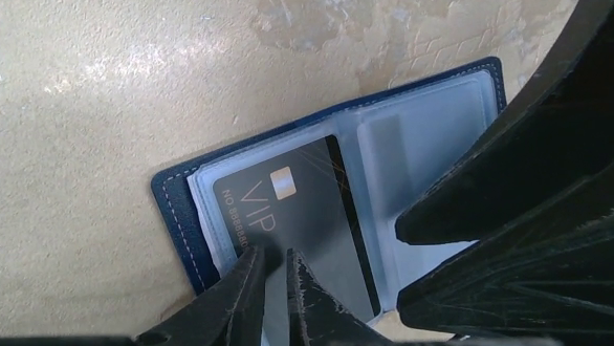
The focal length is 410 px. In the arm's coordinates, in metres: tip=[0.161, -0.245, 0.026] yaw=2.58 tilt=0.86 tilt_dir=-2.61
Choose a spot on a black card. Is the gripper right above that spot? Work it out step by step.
Black card: pixel (291, 201)
Going straight down, the gripper lands at: (268, 254)
Error right in the image ≈ 0.011 m
Error up in the image ≈ 0.019 m
Image right, in the arm's axes = (cos(yaw), sin(yaw)) = (cos(2.58), sin(2.58)) = (-0.846, 0.533)
Image up, in the arm's axes = (-sin(yaw), cos(yaw)) = (-0.533, -0.846)
Move = error right × image right + error up × image up = 0.011 × (-0.846, 0.533) + 0.019 × (-0.533, -0.846) = (-0.019, -0.010) m
Goal = tip + move = (0.161, -0.245) + (-0.019, -0.010) = (0.142, -0.255) m
Distance to move = √((-0.019)² + (-0.010)²) = 0.021 m
Lined up (within 0.02 m)? 0.021 ≥ 0.02, so no
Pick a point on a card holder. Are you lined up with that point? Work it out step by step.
Card holder: pixel (400, 136)
Going straight down, the gripper lands at: (268, 254)
Error right in the image ≈ 0.065 m
Error up in the image ≈ 0.045 m
Image right, in the arm's axes = (cos(yaw), sin(yaw)) = (cos(2.58), sin(2.58)) = (-0.846, 0.533)
Image up, in the arm's axes = (-sin(yaw), cos(yaw)) = (-0.533, -0.846)
Move = error right × image right + error up × image up = 0.065 × (-0.846, 0.533) + 0.045 × (-0.533, -0.846) = (-0.079, -0.003) m
Goal = tip + move = (0.161, -0.245) + (-0.079, -0.003) = (0.082, -0.248) m
Distance to move = √((-0.079)² + (-0.003)²) = 0.079 m
Lined up (within 0.02 m)? 0.079 ≥ 0.02, so no
